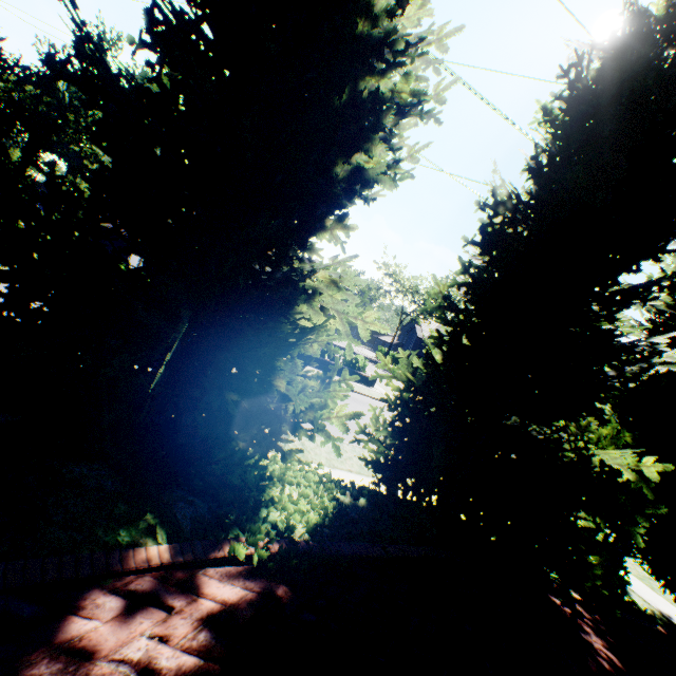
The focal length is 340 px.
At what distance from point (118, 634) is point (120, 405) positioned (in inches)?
69.7

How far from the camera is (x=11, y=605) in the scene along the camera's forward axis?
1.80 m

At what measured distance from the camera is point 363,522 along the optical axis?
14.6 feet

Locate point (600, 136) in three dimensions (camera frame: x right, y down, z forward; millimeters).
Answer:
(4244, -3253, 5465)

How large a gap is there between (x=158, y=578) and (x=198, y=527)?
0.65 m

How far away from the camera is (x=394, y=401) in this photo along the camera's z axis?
5.41 meters

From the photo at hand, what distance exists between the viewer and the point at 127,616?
2.03 meters

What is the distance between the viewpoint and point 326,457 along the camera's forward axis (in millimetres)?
9273

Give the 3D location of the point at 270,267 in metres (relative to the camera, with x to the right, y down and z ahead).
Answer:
(-0.88, -0.93, 4.46)

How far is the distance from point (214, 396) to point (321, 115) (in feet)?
10.4

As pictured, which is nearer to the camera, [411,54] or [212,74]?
[212,74]

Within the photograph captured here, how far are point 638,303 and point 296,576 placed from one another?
253 inches

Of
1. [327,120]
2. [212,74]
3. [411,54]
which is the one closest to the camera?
[212,74]

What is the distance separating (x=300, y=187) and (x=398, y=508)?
4.69m

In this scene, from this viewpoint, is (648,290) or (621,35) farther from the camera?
(621,35)

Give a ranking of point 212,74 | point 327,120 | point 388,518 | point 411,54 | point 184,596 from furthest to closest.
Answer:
point 388,518
point 411,54
point 327,120
point 212,74
point 184,596

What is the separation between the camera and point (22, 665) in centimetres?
161

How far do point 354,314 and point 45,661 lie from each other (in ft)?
11.7

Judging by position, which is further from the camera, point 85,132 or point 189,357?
point 85,132

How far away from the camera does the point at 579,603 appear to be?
6.01 meters

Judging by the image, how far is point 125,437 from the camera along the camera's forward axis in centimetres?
337

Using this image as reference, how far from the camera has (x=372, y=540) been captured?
419 centimetres

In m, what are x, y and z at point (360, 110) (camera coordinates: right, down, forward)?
(0.22, -2.18, 3.24)
